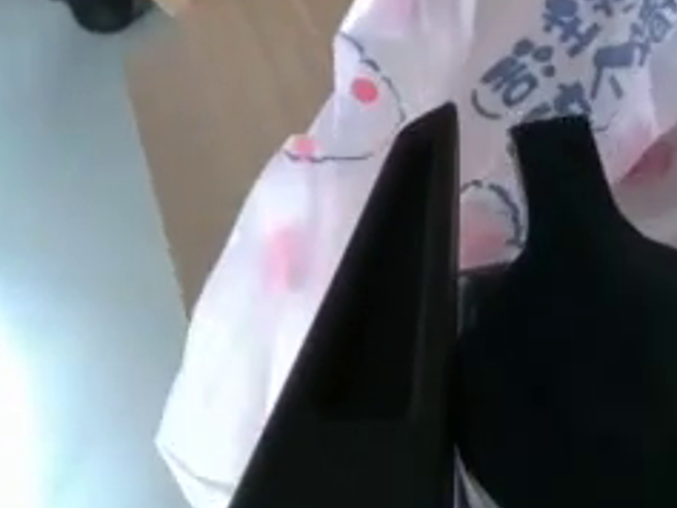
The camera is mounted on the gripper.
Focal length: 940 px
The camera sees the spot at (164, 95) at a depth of 24 inches.
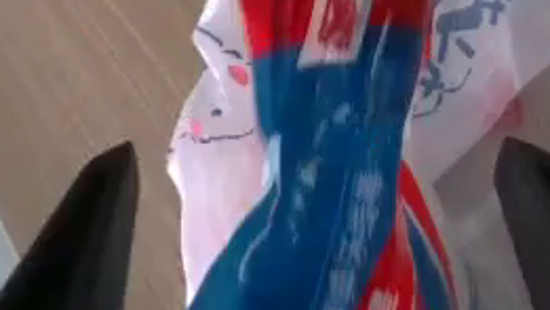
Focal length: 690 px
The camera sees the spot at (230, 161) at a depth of 10 inches.
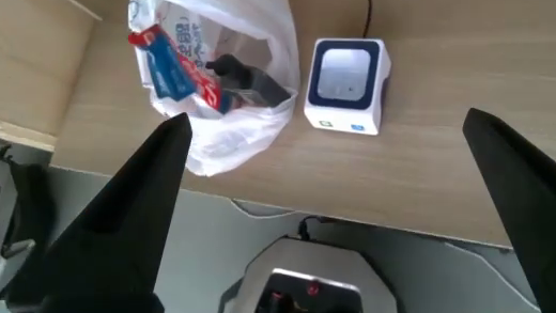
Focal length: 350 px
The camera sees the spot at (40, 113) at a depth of 29 inches.
